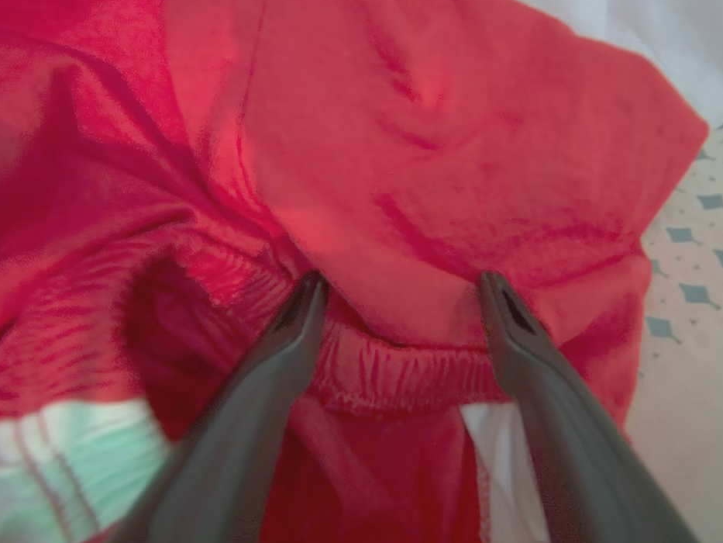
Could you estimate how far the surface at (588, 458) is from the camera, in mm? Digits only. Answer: 58
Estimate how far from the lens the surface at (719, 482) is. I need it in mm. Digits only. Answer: 70
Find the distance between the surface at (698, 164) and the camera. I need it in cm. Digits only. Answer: 10.6
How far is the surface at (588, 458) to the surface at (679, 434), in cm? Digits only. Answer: 4.3
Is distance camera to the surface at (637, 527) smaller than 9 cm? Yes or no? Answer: yes
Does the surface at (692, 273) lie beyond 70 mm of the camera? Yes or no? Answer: yes
